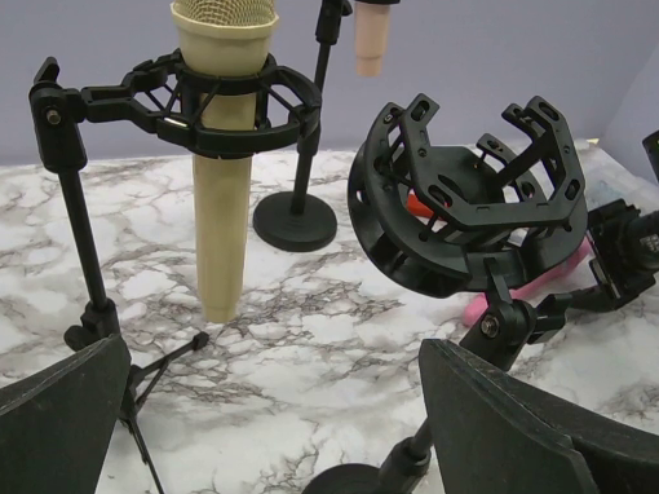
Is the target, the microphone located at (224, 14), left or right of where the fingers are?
left

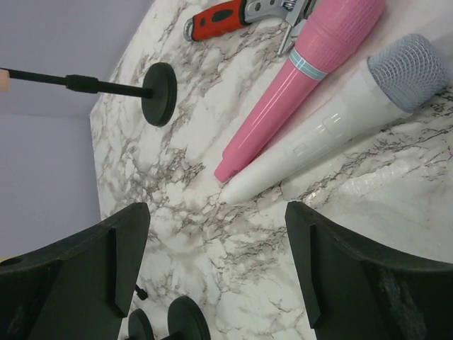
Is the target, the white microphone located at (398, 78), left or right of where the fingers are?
right

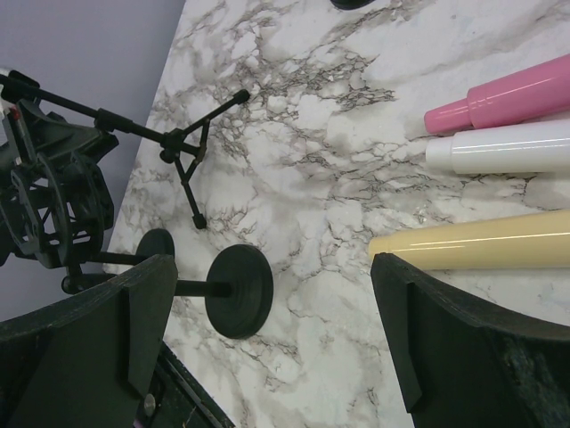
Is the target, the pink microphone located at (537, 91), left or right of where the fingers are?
right

